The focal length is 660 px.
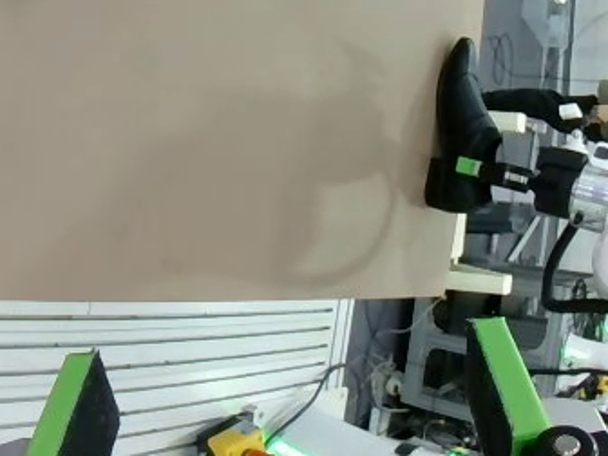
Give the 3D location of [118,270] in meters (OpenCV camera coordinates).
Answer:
(-0.161, 0.039, 0.560)

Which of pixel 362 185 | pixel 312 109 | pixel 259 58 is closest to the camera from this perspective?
pixel 259 58

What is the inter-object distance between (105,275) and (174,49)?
211 millimetres

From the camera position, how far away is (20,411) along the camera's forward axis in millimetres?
644

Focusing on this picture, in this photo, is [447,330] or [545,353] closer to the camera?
[545,353]

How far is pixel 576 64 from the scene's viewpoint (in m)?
3.766

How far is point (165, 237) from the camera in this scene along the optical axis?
23.54 inches

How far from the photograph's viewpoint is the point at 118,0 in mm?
514

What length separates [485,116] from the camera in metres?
0.953

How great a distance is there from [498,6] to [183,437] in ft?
9.809

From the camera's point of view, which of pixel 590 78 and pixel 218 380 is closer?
pixel 218 380

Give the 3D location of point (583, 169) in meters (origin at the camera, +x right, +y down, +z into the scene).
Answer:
(0.372, -0.072, 0.820)

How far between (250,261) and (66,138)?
260 millimetres

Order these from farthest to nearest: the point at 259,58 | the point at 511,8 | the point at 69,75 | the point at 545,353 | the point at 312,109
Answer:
the point at 511,8 → the point at 545,353 → the point at 312,109 → the point at 259,58 → the point at 69,75

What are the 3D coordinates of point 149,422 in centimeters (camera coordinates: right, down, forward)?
(-19.2, 24.7, 79.1)

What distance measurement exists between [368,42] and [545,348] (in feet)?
6.060

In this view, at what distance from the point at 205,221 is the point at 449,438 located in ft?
7.978

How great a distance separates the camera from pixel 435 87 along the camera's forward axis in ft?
3.181

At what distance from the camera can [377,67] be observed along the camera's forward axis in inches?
32.84

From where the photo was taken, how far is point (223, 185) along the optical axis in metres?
0.648

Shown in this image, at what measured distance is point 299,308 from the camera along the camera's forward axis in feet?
3.287

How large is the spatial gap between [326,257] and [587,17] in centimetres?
363.2

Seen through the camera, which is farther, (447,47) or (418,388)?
(418,388)
